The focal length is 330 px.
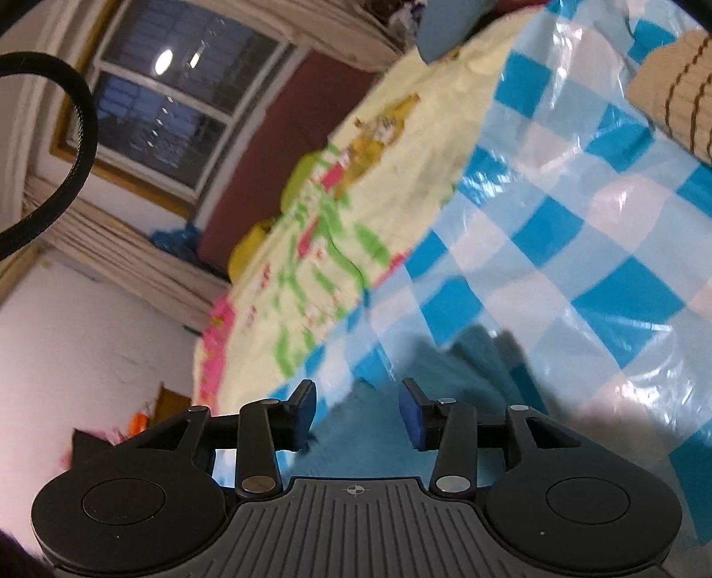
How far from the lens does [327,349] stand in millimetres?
419

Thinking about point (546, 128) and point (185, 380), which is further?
point (185, 380)

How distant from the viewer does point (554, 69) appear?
182mm

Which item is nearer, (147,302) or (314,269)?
(314,269)

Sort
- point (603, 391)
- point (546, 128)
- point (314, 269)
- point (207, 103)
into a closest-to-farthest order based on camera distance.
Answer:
point (603, 391)
point (546, 128)
point (314, 269)
point (207, 103)

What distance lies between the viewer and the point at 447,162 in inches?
12.18

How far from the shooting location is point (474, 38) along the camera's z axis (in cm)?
39.6

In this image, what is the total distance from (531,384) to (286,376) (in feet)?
1.30

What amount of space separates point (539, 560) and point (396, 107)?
699 mm

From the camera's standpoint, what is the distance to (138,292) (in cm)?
198.4

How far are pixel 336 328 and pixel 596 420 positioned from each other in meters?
0.34

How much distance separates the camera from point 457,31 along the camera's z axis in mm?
414

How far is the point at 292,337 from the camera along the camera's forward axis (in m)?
0.53

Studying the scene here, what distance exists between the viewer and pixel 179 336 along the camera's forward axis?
2.18 meters

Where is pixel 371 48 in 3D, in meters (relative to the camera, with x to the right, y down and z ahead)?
(0.077, -1.278, 1.256)

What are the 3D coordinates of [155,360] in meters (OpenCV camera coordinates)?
(-1.357, 0.349, 1.932)

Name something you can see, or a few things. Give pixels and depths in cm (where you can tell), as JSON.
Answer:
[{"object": "black cable", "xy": [87, 126]}, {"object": "garment", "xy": [391, 426], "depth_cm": 26.3}]

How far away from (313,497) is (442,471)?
0.088 ft
